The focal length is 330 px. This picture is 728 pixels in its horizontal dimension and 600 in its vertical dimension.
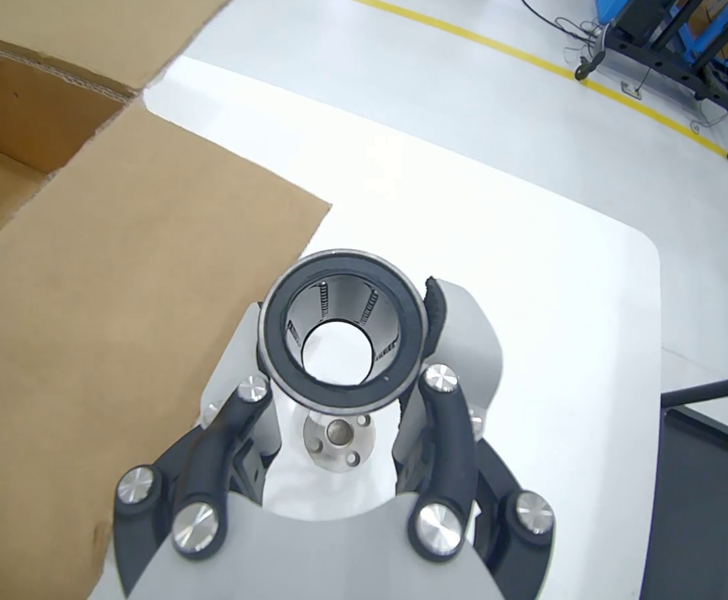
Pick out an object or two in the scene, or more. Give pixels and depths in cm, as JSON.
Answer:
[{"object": "metal sleeve", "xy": [342, 347], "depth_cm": 29.3}]

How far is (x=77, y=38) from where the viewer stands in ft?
0.52

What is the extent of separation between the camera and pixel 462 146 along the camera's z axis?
133.4 centimetres

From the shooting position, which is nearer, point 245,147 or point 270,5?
point 245,147

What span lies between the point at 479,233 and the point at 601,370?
185mm

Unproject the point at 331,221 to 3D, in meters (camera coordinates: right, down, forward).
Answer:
(-0.039, -0.082, 0.340)

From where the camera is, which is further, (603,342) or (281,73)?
(281,73)

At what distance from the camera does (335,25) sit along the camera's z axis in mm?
1523

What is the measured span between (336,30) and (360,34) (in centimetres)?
11.5

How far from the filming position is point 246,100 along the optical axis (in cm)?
38.2

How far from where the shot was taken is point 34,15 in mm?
161

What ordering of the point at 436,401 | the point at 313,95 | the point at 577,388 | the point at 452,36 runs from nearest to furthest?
the point at 436,401
the point at 577,388
the point at 313,95
the point at 452,36

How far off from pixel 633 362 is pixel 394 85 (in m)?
1.47

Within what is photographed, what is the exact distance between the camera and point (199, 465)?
0.06m

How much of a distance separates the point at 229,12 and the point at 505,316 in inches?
76.66

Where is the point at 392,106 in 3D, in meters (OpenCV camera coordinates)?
(0.108, -0.802, 1.352)

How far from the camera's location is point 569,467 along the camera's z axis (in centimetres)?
29.3

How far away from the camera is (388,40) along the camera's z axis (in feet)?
5.05
